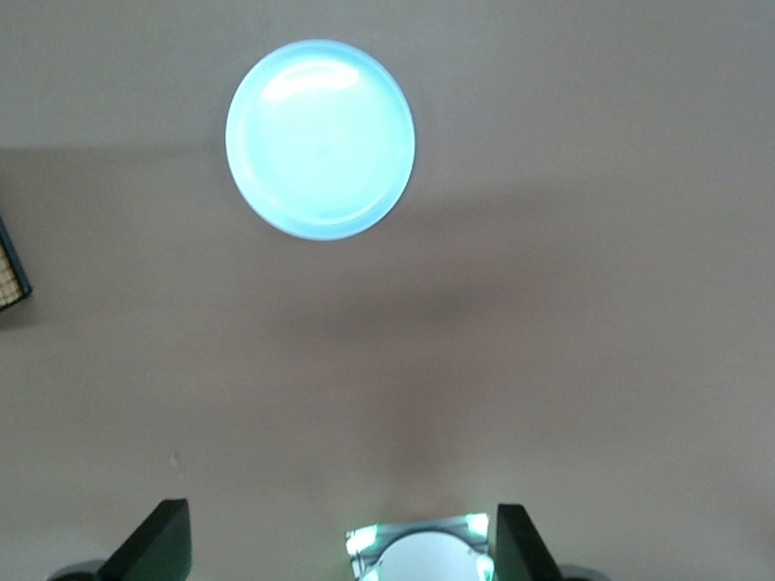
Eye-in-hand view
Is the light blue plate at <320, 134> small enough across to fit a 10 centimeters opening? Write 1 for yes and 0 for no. 0
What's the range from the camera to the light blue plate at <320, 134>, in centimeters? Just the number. 52.6
